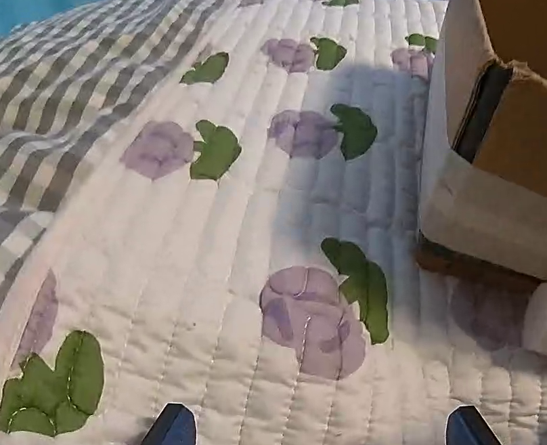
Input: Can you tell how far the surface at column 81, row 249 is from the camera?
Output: 0.140 meters
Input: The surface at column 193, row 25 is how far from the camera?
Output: 0.320 meters
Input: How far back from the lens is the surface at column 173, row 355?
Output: 0.128 meters
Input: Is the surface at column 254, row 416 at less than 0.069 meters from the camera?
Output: no
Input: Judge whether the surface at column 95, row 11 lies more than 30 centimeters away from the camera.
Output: yes
